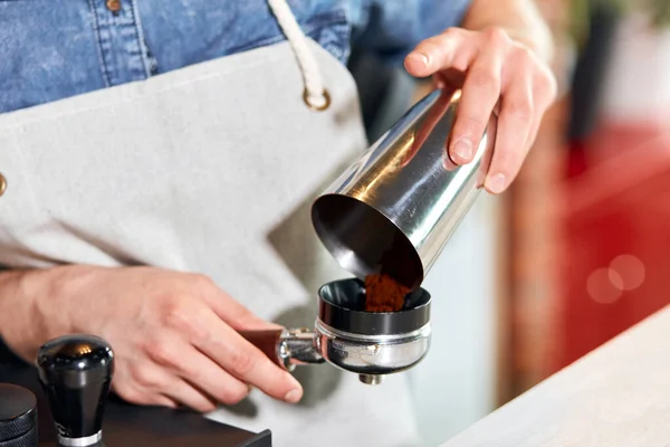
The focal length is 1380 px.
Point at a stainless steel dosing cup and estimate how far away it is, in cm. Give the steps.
Pixel: (403, 195)
Opposite edges: (345, 268), (459, 92)
Span in pixels = √((459 - 345)² + (268 - 92)²) = 210 px
Real span ≈ 12.5 cm
Distance = focal length × real span / span in pixels = 1380 × 12.5 / 210 = 82.1 cm
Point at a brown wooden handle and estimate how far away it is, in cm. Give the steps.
Pixel: (266, 342)
Opposite edges: (238, 331), (285, 365)
Span in pixels = √((285 - 238)² + (365 - 331)²) = 58 px
Real span ≈ 3.7 cm
Distance = focal length × real span / span in pixels = 1380 × 3.7 / 58 = 88.0 cm
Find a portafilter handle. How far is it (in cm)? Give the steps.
Pixel: (286, 345)
Opposite edges: (238, 332), (323, 358)
Span in pixels = √((323 - 238)² + (358 - 332)²) = 89 px
Real span ≈ 5.5 cm
Distance = focal length × real span / span in pixels = 1380 × 5.5 / 89 = 85.3 cm
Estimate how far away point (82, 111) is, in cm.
91.0
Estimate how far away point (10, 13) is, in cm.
90.6
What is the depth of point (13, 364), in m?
0.921
